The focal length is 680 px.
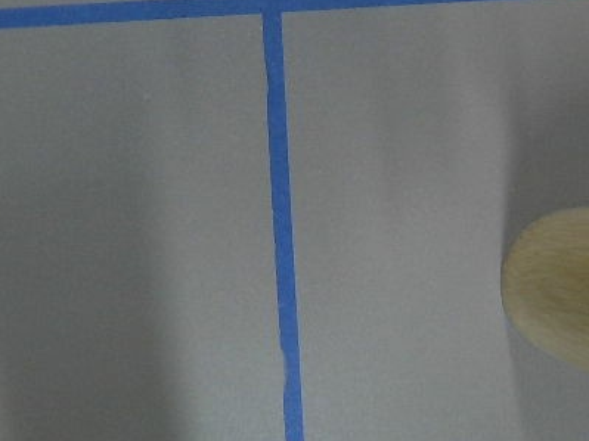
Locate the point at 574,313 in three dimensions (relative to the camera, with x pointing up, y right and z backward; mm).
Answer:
(-37, 113, -274)

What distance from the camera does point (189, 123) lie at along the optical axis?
0.359 m

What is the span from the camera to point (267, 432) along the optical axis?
0.362m

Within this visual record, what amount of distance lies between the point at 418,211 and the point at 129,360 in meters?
0.173

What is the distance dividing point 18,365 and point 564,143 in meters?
0.312

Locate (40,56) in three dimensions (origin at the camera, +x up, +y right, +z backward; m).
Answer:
(0.084, -0.131, -0.357)

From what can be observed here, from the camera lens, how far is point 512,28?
362mm

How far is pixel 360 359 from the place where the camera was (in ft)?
1.190

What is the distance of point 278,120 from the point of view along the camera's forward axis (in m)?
0.360

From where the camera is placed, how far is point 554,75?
1.191 ft

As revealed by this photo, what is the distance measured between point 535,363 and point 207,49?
24.0 cm

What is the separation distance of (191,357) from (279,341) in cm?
4.8

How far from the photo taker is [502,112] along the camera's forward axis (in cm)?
36.3

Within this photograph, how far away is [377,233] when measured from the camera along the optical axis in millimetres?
362

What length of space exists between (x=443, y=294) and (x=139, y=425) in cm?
17.8

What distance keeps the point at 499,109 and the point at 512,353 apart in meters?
0.129

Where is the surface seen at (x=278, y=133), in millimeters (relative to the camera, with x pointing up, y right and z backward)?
(45, -9, -360)

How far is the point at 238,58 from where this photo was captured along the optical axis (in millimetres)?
359
